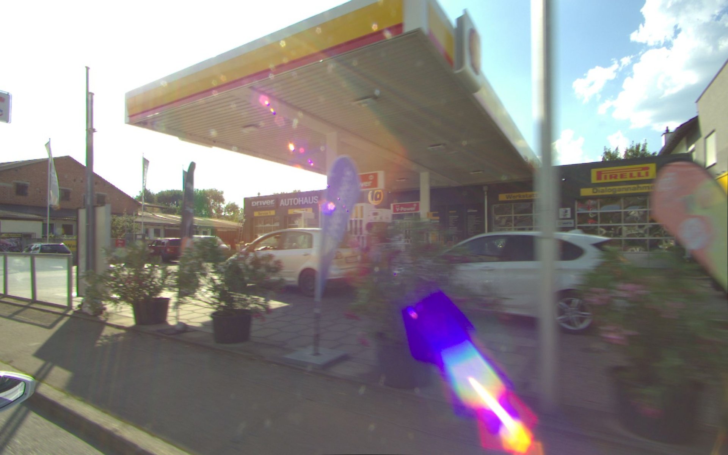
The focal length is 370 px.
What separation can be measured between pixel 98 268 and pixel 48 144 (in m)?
25.9

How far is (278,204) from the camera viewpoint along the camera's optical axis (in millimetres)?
29994

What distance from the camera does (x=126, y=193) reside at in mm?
46961

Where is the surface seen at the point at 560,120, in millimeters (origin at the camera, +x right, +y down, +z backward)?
(1458, -814, -2773)

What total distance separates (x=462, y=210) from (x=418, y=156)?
816cm

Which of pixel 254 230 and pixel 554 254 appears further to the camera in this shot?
pixel 254 230

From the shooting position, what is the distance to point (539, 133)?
2772 mm

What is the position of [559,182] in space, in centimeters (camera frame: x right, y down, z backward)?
(139, -36, -266)

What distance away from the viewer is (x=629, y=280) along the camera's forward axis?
9.04ft

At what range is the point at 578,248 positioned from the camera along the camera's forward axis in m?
5.88

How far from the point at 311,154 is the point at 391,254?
12357 millimetres

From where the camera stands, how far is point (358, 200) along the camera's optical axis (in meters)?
4.85

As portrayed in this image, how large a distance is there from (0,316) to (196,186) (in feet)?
14.4

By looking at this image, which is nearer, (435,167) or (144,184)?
(435,167)

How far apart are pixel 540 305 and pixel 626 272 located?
3.19m

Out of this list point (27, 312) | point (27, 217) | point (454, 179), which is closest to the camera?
point (27, 312)

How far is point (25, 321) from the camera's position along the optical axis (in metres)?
6.06

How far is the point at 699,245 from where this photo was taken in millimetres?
3387

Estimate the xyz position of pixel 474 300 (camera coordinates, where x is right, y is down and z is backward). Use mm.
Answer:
(1927, 1101, -6510)

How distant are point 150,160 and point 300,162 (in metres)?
20.9

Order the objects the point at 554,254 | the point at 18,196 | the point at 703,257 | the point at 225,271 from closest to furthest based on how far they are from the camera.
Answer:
the point at 554,254, the point at 703,257, the point at 225,271, the point at 18,196

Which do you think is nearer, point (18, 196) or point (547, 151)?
point (547, 151)

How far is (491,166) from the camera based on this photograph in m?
17.2
